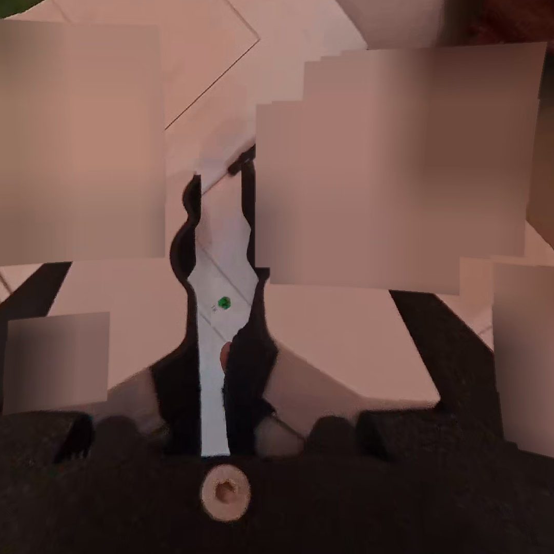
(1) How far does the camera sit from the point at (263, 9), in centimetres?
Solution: It's about 13.9 centimetres away.
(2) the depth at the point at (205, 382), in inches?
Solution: About 6.8 inches from the camera.
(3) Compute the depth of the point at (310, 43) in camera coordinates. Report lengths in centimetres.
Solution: It's about 14.0 centimetres away.
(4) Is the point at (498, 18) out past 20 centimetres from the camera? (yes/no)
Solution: no
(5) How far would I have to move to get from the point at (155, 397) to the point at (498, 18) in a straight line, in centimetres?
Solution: ~13.5 centimetres
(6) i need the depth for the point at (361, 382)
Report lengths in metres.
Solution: 0.071 metres.
